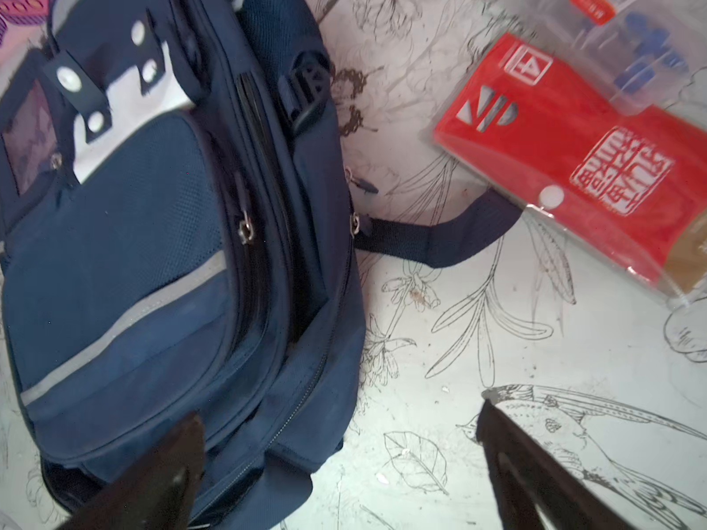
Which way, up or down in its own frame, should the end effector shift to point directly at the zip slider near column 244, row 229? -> Up
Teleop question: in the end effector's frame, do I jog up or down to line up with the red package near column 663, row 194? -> Up
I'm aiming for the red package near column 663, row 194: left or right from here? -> Right
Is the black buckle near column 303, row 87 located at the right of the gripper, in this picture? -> No
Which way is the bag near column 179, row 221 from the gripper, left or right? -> Left
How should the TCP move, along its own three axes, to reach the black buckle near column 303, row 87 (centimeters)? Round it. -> 2 cm to the left, 9 cm up, 15 cm forward
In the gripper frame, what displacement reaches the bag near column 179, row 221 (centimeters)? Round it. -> 9 cm to the left, 3 cm up, 10 cm forward
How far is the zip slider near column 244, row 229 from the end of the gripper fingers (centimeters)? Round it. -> 10 cm
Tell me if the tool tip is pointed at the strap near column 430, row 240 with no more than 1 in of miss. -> No
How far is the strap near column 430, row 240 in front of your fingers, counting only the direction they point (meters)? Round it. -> 0.11 m
